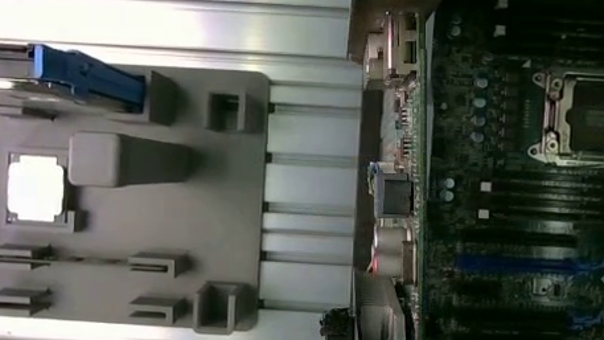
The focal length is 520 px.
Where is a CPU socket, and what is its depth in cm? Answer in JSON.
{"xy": [598, 110], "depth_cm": 39.6}
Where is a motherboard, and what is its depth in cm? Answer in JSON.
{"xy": [595, 218], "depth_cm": 40.0}
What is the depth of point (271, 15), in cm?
41.6
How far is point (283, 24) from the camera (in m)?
0.416
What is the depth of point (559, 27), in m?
0.394
